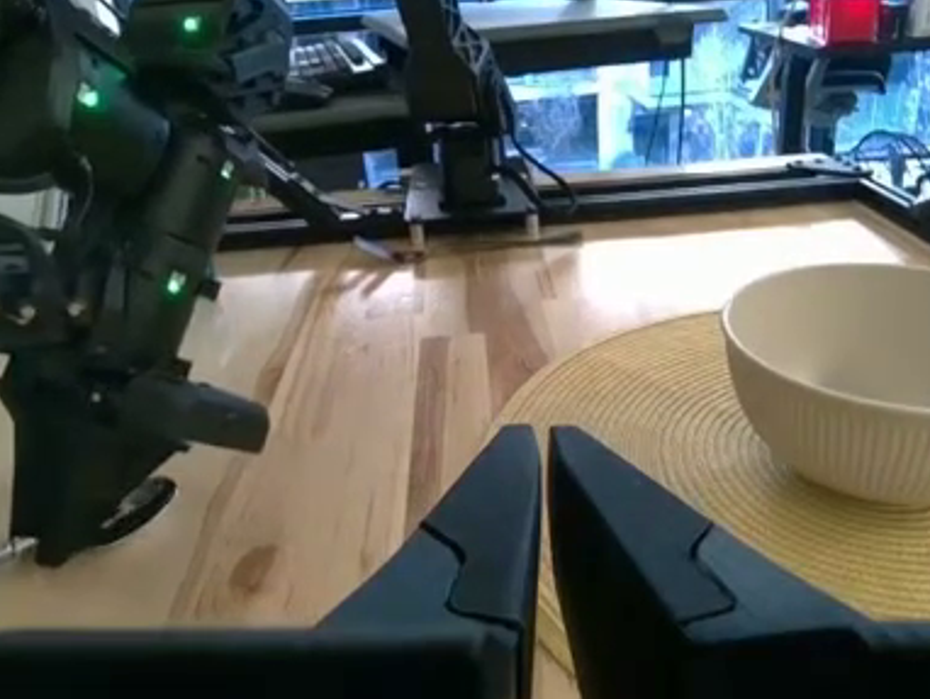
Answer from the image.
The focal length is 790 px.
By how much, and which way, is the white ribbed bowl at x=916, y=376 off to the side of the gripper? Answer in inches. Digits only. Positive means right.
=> +8.4
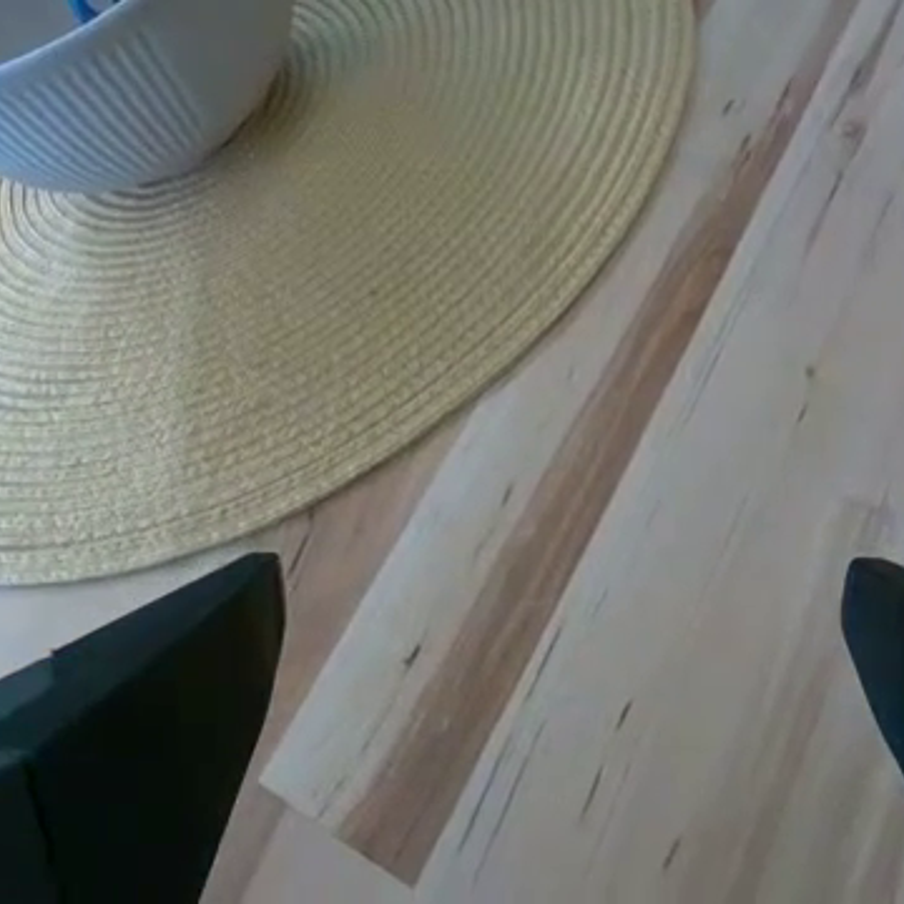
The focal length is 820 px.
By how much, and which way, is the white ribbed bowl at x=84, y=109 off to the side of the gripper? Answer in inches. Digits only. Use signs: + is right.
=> -5.3
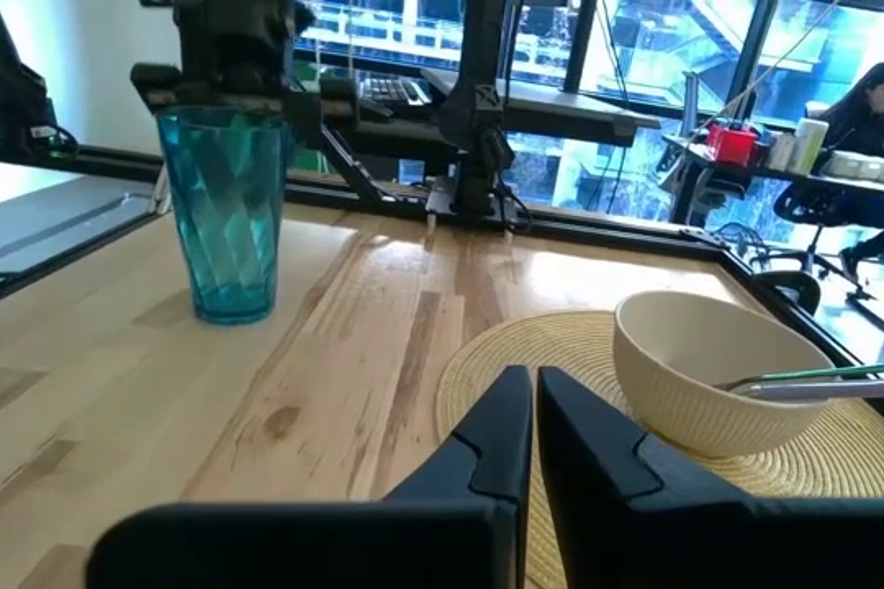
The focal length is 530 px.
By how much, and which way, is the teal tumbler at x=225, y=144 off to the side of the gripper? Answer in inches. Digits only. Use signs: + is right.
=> -7.4
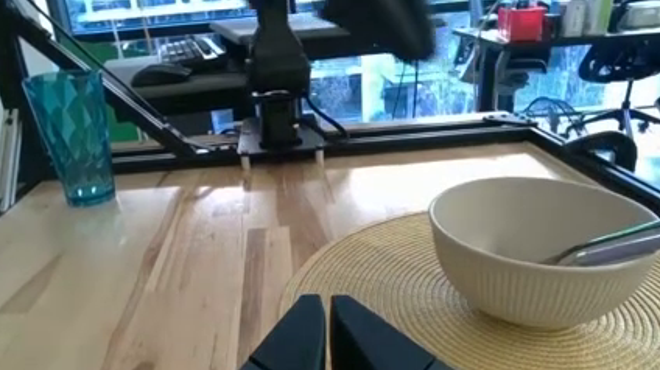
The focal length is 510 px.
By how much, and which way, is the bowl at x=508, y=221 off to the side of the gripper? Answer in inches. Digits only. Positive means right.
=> +6.9
